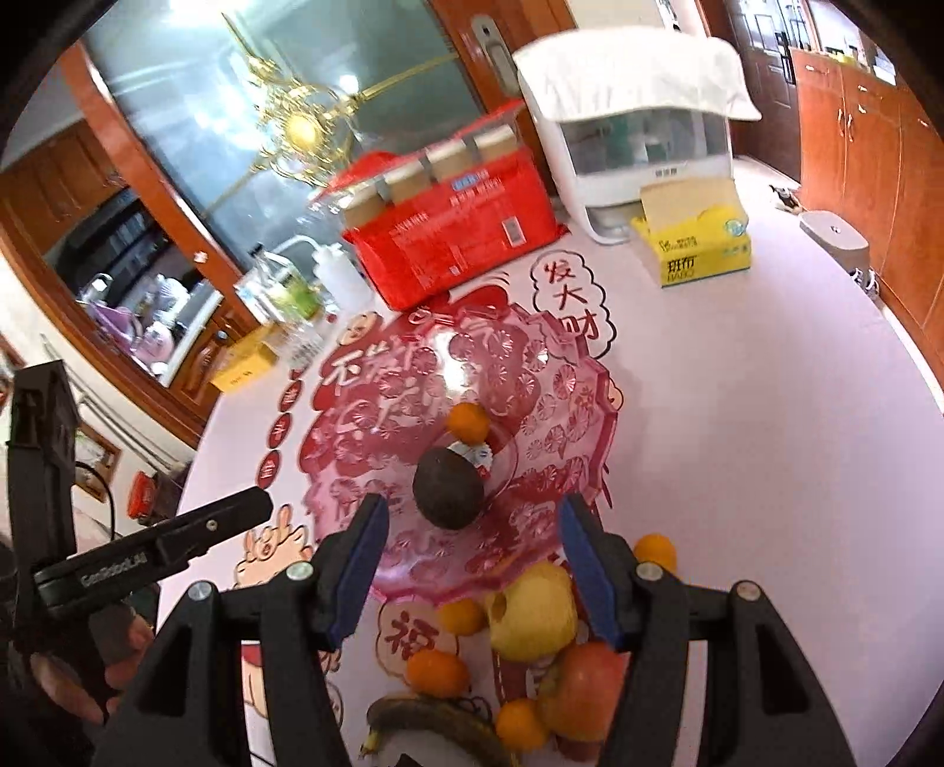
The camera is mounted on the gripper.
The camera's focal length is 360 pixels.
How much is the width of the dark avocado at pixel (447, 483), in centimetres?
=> Approx. 6.0 centimetres.
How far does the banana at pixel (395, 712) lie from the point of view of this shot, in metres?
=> Approx. 0.194 metres.
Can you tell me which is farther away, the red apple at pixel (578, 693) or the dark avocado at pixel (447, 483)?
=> The dark avocado.
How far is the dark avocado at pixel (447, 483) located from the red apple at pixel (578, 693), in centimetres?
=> Approx. 17.9 centimetres.
